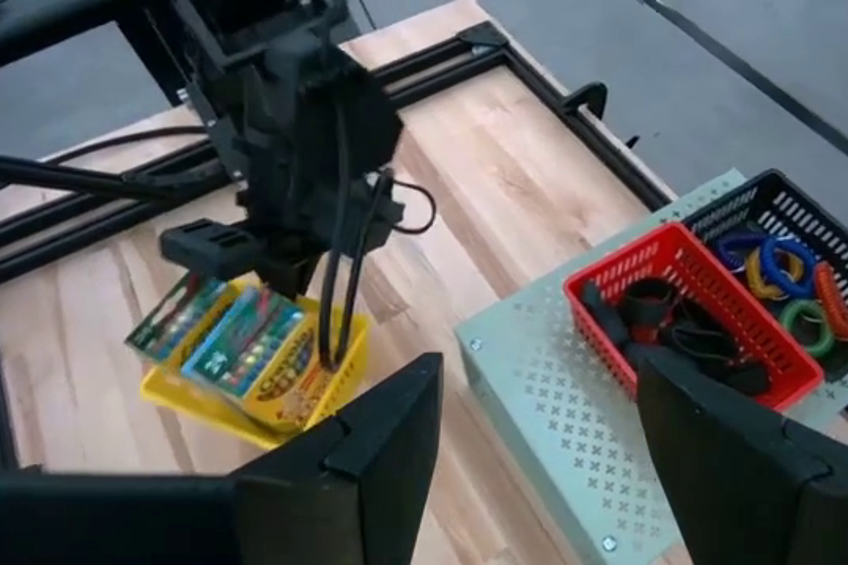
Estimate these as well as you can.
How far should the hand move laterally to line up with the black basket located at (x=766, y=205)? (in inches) Right 8.9 in.
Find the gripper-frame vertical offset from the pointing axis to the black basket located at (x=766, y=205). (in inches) Down 1.3 in.
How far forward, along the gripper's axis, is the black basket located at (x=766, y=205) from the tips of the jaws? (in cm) 34.2 cm.
